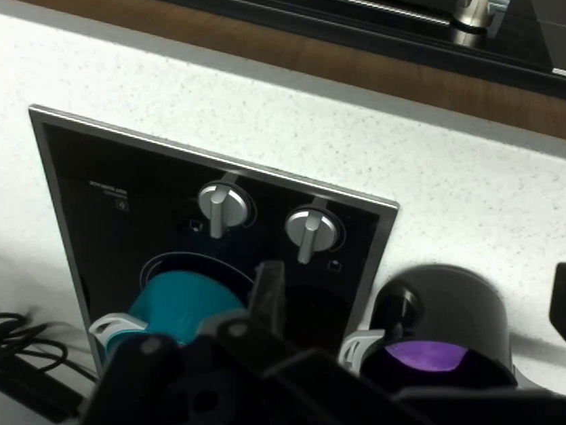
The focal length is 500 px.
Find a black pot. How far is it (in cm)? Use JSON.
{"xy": [445, 327], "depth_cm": 34.7}
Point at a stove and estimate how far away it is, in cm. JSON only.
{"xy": [476, 23], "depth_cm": 46.5}
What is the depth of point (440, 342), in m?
0.373
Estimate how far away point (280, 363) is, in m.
0.097
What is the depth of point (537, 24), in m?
0.505
